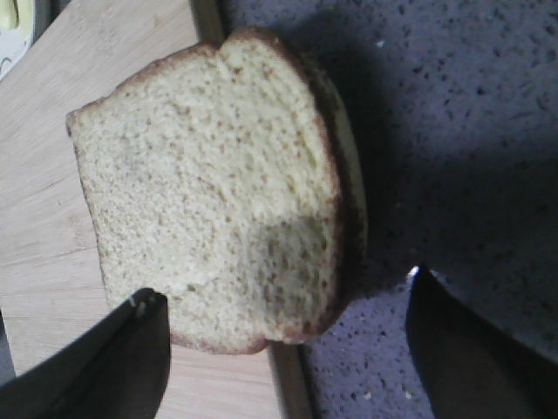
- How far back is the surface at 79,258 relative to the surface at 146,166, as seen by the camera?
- 9.0 centimetres more distance.
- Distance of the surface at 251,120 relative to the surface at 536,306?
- Estimated: 10.1 centimetres.
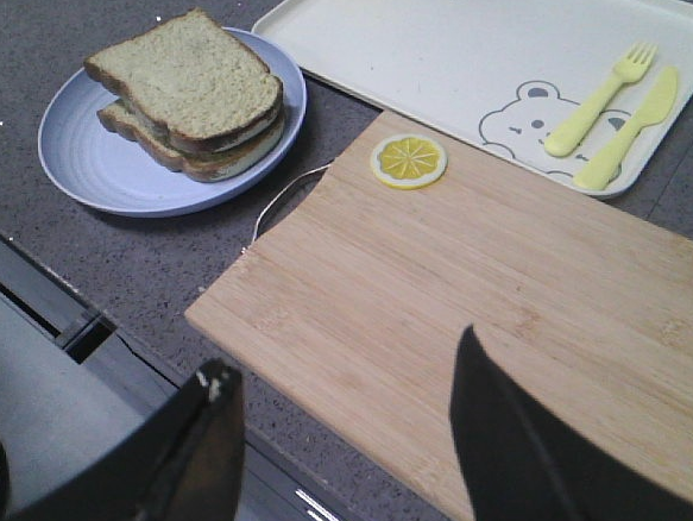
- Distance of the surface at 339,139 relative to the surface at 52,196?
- Estimated: 24.4 centimetres.
